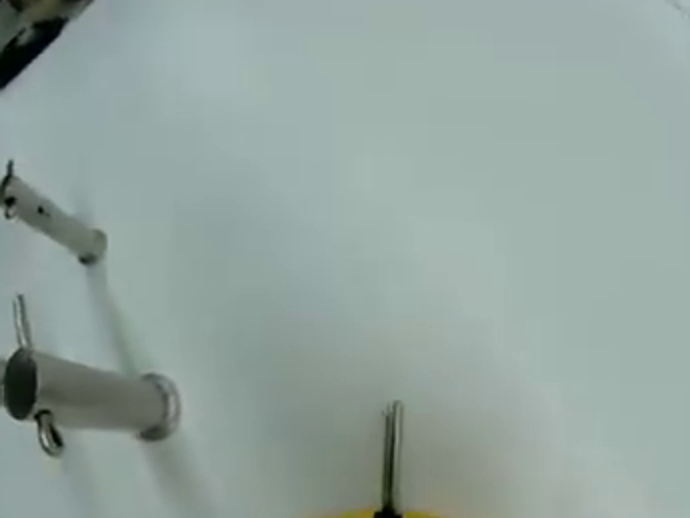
- The loose cotter pin at pixel (393,443) and the point at (83,131): how much farther off is the second one? No need to be exact.
- 11 centimeters
- distance from camera to the point at (491,189)? No need to be exact.
- 15 centimeters
- distance camera the point at (265,455)
No need to be exact.
- 13 centimeters
- How far does the point at (341,395) lie from the point of view of this shot? No need to be exact.
- 13 centimeters
- Camera distance of the point at (243,459)? No need to be exact.
- 13 centimeters
- Which object lies further away from the lens, the point at (439,91) or the point at (403,417)?
- the point at (439,91)
